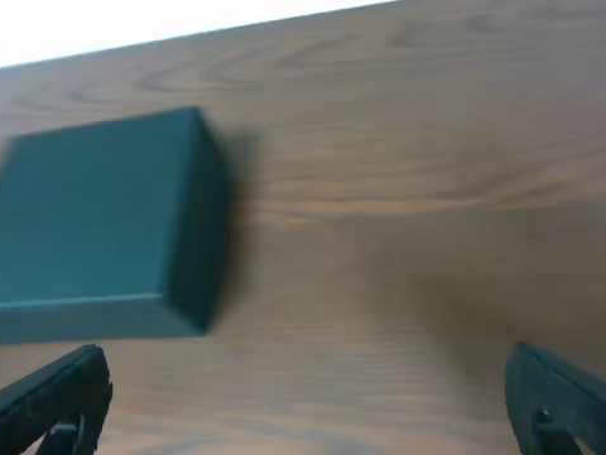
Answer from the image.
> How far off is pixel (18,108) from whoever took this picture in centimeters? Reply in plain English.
About 57.9 cm from the camera.
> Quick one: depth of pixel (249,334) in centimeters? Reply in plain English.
I'd say 32.6 cm.
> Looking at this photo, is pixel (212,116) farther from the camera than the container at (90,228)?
Yes.
